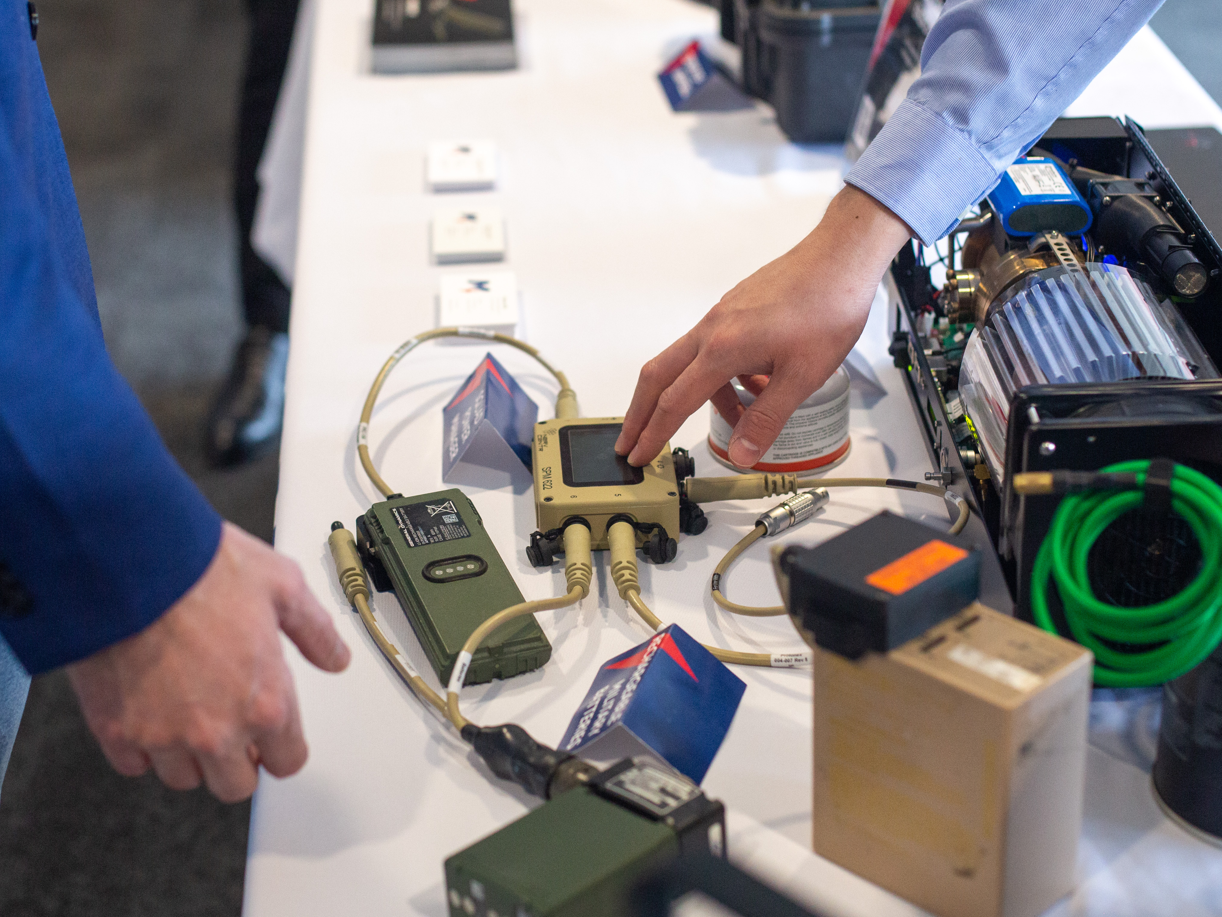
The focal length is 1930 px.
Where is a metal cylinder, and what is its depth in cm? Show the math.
Position in the image: (800, 432)
Opposite edges: (710, 452), (848, 419)
Size in the image = sqrt((848 - 710)^2 + (452 - 419)^2) = 142 px
Real size: about 10.0 cm
Distance from the camera = focal length * real size / size in the image = 1930 * 10.0 / 142 = 135.9 cm
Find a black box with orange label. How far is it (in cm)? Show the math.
Position in the image: (878, 584)
Opposite edges: (788, 600), (979, 566)
Size in the image = sqrt((979 - 788)^2 + (600 - 566)^2) = 194 px
Real size: about 10.0 cm
Distance from the camera = focal length * real size / size in the image = 1930 * 10.0 / 194 = 99.5 cm
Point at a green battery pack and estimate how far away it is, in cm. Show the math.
Position in the image: (449, 582)
Opposite edges: (384, 500), (521, 673)
Size in the image = sqrt((521 - 384)^2 + (673 - 500)^2) = 221 px
Real size: about 14.2 cm
Distance from the camera = focal length * real size / size in the image = 1930 * 14.2 / 221 = 124.0 cm
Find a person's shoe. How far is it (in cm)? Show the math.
Position in the image: (249, 401)
Opposite edges: (226, 465), (272, 332)
Size in the image = sqrt((272 - 226)^2 + (465 - 332)^2) = 141 px
Real size: about 19.2 cm
Distance from the camera = focal length * real size / size in the image = 1930 * 19.2 / 141 = 262.8 cm
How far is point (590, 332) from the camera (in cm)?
156.5
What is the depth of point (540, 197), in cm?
178.7
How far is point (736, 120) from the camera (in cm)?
193.4
